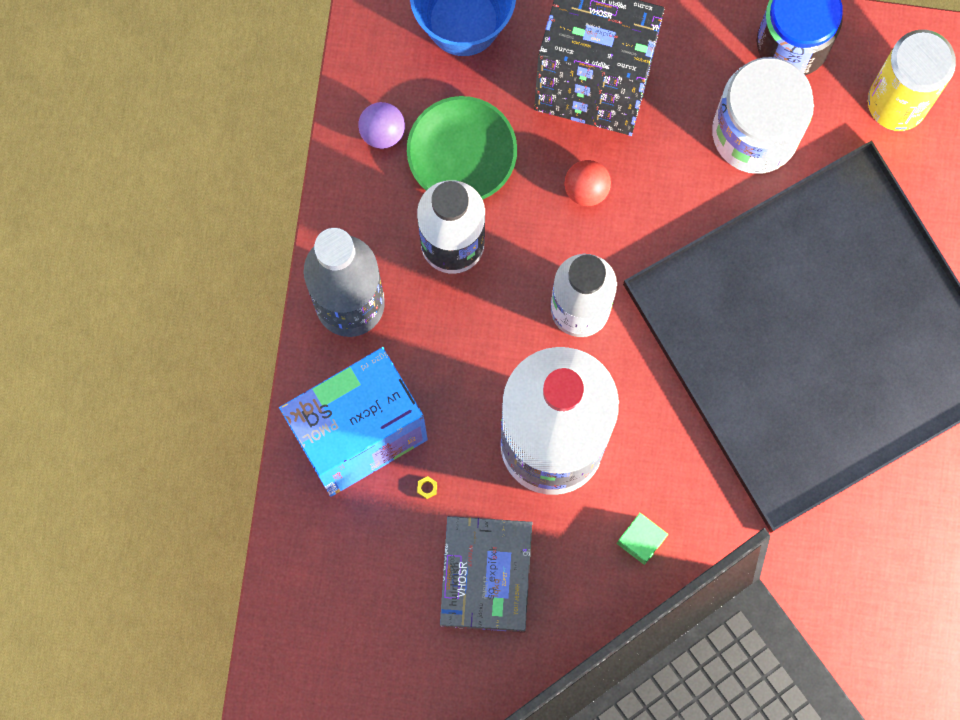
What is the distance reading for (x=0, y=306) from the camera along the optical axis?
295.2cm

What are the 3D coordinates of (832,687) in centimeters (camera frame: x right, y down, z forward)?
(29.4, 27.3, 206.7)

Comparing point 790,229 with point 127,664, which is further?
point 127,664

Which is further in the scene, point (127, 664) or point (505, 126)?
point (127, 664)

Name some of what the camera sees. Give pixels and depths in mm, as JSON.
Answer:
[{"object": "jar", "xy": [800, 31], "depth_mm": 2070}, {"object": "can", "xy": [911, 79], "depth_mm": 2026}]

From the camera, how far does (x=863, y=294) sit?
213.1cm

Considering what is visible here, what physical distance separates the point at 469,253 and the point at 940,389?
420mm

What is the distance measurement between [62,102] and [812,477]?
125.5cm

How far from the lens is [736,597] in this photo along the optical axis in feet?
6.823

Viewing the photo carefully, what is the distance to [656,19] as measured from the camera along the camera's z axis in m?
1.996

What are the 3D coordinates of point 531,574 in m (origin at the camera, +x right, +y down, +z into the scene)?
(0.044, 0.181, 2.095)

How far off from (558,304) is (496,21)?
0.937 feet

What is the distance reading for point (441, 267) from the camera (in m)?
2.119

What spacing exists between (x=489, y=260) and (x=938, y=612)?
19.09 inches

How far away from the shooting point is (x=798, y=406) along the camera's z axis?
6.939 feet

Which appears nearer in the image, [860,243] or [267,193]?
[860,243]

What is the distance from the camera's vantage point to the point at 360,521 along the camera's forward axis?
210.2 centimetres

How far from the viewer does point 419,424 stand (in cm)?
199.8
